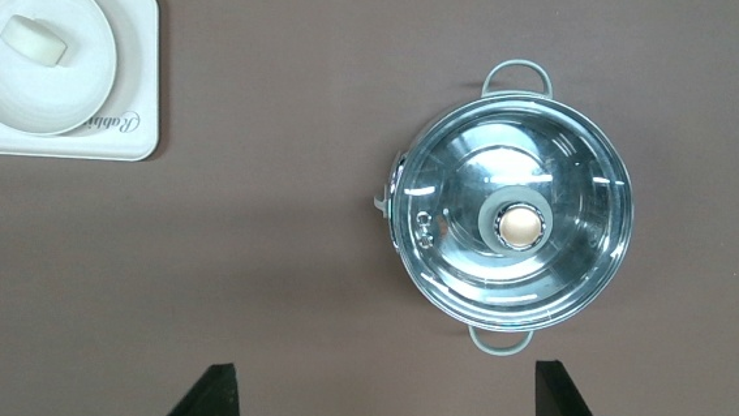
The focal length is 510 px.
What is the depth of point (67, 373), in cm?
67.5
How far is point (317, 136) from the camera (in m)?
0.64
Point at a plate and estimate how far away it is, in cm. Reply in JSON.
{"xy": [44, 101], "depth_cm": 63.2}
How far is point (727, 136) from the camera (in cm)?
62.4
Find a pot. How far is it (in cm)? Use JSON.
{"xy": [505, 204], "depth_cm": 46.8}
